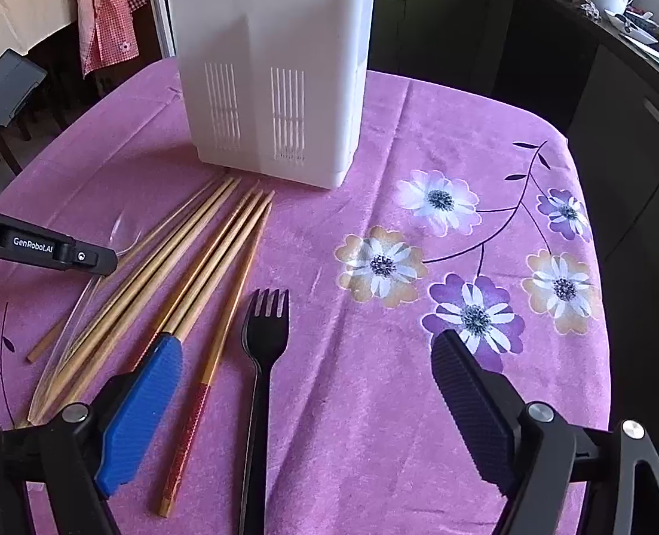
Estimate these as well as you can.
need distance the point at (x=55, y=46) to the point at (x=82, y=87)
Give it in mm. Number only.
348
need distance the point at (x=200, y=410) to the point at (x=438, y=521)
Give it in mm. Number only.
143
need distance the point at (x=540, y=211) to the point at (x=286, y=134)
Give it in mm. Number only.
226
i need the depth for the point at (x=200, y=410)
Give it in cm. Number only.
18.4
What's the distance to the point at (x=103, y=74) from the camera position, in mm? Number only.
1618
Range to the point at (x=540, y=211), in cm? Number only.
28.5
